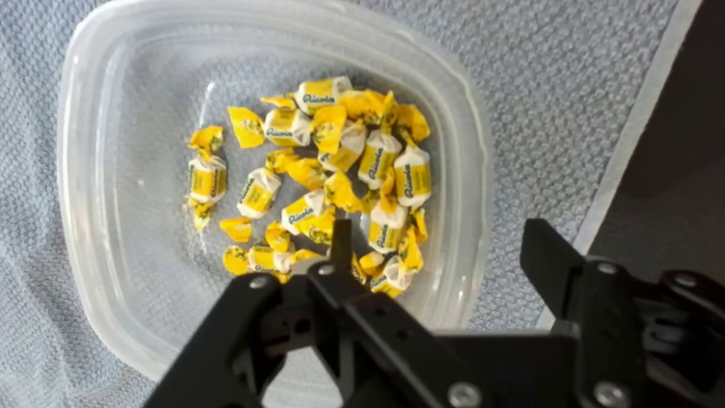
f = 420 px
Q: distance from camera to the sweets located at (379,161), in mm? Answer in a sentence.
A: The depth of the sweets located at (379,161) is 176mm.
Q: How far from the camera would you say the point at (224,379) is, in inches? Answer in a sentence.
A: The estimated depth of the point at (224,379) from the camera is 3in.
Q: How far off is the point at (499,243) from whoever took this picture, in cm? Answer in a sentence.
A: In camera coordinates, the point at (499,243) has a depth of 19cm.
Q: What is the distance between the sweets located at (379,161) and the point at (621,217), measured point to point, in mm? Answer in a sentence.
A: A straight line from the sweets located at (379,161) to the point at (621,217) would be 109mm long.
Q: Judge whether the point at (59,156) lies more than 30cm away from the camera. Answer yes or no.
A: No
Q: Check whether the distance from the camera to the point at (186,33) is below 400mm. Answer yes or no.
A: Yes
